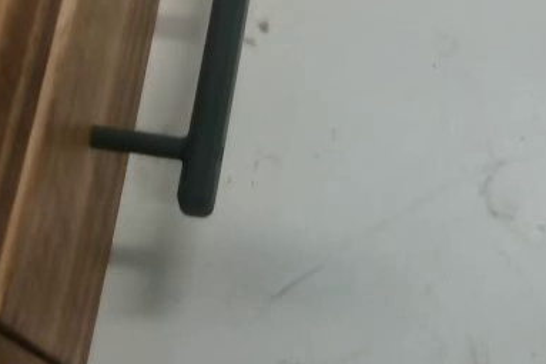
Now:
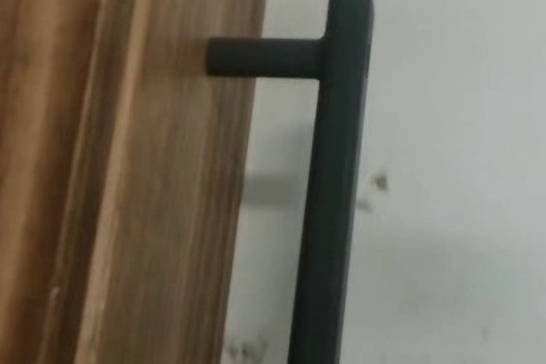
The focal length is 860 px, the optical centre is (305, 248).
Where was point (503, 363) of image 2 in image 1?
[347, 155]
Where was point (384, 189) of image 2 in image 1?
[266, 32]
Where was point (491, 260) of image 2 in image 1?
[342, 86]
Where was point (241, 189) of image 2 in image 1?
[155, 24]
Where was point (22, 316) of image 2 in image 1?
out of view
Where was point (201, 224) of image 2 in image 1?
[130, 19]
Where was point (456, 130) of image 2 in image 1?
out of view
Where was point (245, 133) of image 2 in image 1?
out of view
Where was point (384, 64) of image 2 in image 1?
out of view
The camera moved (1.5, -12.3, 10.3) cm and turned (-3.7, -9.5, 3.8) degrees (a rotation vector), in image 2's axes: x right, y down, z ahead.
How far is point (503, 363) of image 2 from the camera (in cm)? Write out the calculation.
Match in image 1: (347, 155)
Lens distortion: small
Corrected for the turn = (347, 155) rotated by (3.7, 9.5, -3.8) degrees = (485, 88)
Disparity in y = 88 - 363 = -275 px
Pixels from centre = 88 - 248 = -160 px
Depth = (focal length × move down - pixels from centre × move ahead) / disparity = (860 × (-12.3) - (-160) × 10.3) / (-275) = (-10578 - (-1648)) / (-275) = -8930 / (-275) = 32.5 cm
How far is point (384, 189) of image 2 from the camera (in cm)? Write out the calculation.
Match in image 1: (266, 32)
Lens distortion: small
Corrected for the turn = (266, 32) rotated by (3.7, 9.5, -3.8) degrees = (393, -31)
Disparity in y = -31 - 189 = -220 px
Pixels from centre = -31 - 248 = -279 px
Depth = (focal length × move down - pixels from centre × move ahead) / disparity = (860 × (-12.3) - (-279) × 10.3) / (-220) = (-10578 - (-2873.7)) / (-220) = -7704.3 / (-220) = 35.0 cm
